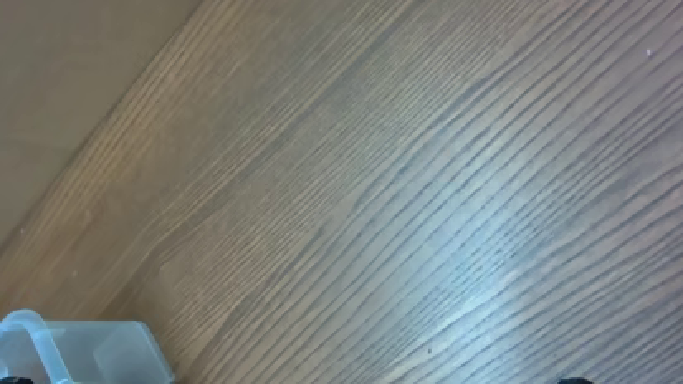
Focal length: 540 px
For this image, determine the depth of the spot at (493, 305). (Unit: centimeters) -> 39.4
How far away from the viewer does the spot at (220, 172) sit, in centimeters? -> 49.2
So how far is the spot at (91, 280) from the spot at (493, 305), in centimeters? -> 39.8
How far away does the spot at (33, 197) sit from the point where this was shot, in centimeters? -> 57.3
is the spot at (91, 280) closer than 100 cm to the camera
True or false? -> true
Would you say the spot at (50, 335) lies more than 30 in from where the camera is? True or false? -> false
